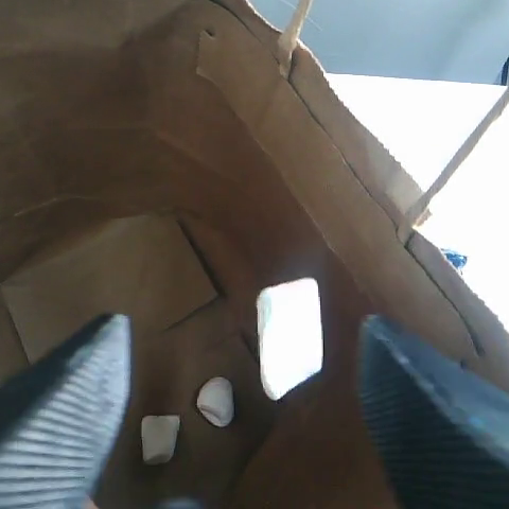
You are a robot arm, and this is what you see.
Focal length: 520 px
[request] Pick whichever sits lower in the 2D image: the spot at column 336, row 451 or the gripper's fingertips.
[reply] the spot at column 336, row 451
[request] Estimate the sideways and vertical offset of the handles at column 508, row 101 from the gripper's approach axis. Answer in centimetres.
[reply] right 5.9cm; up 6.0cm
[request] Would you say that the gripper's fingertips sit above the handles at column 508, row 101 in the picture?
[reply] no
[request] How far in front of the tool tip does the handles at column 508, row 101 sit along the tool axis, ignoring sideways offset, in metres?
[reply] roughly 0.019m
